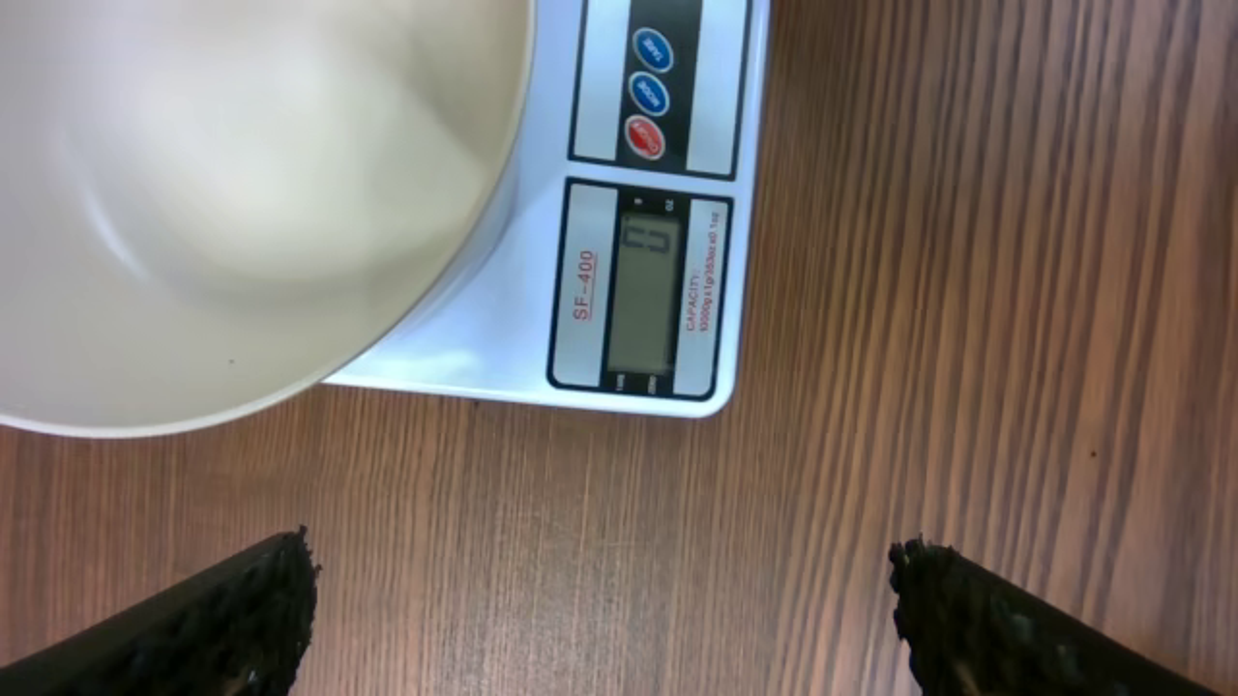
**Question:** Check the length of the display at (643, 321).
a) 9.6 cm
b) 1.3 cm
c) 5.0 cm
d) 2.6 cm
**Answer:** c)

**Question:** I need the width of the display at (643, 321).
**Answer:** 2.1 cm.

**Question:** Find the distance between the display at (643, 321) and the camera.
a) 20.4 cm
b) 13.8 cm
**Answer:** a)

